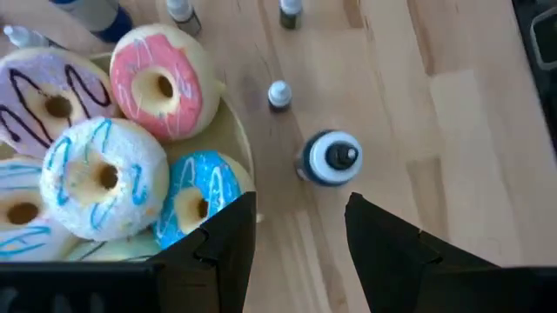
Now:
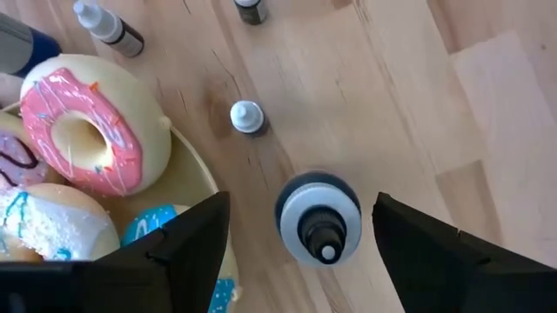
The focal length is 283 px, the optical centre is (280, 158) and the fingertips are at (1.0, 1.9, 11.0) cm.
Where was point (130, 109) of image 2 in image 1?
[202, 71]
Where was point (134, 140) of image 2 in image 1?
[199, 95]
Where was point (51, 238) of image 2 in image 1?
[128, 155]
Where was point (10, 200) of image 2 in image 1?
[97, 123]
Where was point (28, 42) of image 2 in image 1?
[115, 10]
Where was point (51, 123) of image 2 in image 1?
[136, 73]
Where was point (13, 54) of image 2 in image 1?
[104, 18]
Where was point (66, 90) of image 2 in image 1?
[159, 50]
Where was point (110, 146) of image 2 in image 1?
[177, 96]
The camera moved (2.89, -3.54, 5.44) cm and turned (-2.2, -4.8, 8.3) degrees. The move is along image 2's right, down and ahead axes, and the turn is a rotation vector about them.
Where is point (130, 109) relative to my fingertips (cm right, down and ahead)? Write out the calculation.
Match in image 1: (202, 71)
Lens distortion: small
With the camera's turn undone = (202, 71) rotated by (2.2, 4.8, -8.3) degrees = (214, 71)
Parallax in x = 214 - 130 = 84 px
Pixels from centre = 214 - 280 = -66 px
Depth = (focal length × move right - pixels from centre × move ahead) / parallax = (283 × 2.89 - (-66) × 5.44) / 84 = (817.87 - (-359.04)) / 84 = 1176.91 / 84 = 14.0 cm
Right of the camera = (x - centre x) × depth / focal length = (130 - 280) × 14.0 / 283 = -7.4 cm
Down from the camera = (y - centre y) × depth / focal length = (109 - 158) × 14.0 / 283 = -2.4 cm
From the fingertips = (right, down, depth) - fingertips = (-7.4, -2.4, 14.0) - (1.0, 1.9, 11.0) = (-8.4, -4.3, 3.0) cm
Would closing now pinch that exact spot? no
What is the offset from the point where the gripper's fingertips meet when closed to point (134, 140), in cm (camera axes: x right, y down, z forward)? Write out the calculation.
Match in image 1: (199, 95)
Lens distortion: small
With the camera's turn undone = (199, 95) rotated by (2.2, 4.8, -8.3) degrees = (215, 96)
Parallax in x = 215 - 134 = 81 px
Pixels from centre = 215 - 280 = -65 px
Depth = (focal length × move right - pixels from centre × move ahead) / parallax = (283 × 2.89 - (-65) × 5.44) / 81 = (817.87 - (-353.6)) / 81 = 1171.47 / 81 = 14.5 cm
Right of the camera = (x - centre x) × depth / focal length = (134 - 280) × 14.5 / 283 = -7.5 cm
Down from the camera = (y - centre y) × depth / focal length = (140 - 158) × 14.5 / 283 = -0.9 cm
From the fingertips = (right, down, depth) - fingertips = (-7.5, -0.9, 14.5) - (1.0, 1.9, 11.0) = (-8.5, -2.8, 3.5) cm
Would closing now pinch that exact spot? no
